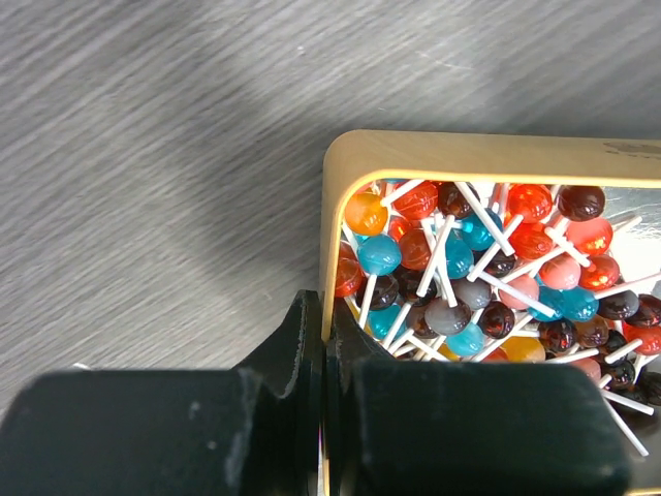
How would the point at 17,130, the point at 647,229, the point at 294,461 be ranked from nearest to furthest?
the point at 294,461 < the point at 17,130 < the point at 647,229

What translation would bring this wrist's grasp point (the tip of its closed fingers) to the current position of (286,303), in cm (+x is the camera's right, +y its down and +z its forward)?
(-1.5, 0.4, 1.8)

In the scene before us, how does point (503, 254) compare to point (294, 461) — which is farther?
point (503, 254)

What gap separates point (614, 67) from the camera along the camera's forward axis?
6.14 inches

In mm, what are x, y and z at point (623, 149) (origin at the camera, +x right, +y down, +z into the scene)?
(100, -35, 138)

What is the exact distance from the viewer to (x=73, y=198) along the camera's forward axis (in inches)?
5.26

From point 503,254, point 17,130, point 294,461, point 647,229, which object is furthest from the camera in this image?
point 647,229

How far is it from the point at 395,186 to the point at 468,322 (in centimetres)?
5.6

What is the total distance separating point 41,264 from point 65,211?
2.2 centimetres

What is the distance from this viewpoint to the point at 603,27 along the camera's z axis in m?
0.149

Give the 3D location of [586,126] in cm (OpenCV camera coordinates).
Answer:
(10.4, -5.0, 16.4)

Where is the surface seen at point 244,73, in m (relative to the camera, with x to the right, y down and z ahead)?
(-0.028, -0.057, 0.130)

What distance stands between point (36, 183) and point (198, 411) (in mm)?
134

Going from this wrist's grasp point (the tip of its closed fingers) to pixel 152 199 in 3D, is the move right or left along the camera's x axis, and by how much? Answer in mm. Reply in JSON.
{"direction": "left", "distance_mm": 58}

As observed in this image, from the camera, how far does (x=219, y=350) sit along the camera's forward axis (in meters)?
0.170

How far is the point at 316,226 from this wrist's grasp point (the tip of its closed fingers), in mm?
28

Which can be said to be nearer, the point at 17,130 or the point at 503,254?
the point at 17,130

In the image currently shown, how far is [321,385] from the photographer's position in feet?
0.313

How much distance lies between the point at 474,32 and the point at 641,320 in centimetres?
13.1

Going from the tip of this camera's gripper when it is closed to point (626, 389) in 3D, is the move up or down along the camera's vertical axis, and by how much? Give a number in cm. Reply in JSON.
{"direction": "down", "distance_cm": 4.1}

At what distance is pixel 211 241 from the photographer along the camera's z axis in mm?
150

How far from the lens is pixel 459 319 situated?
0.144m

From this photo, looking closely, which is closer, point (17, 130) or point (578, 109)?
point (17, 130)

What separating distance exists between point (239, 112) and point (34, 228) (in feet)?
0.260

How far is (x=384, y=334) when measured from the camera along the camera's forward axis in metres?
0.153

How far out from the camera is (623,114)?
0.165 meters

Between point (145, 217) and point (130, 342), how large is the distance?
5.3 centimetres
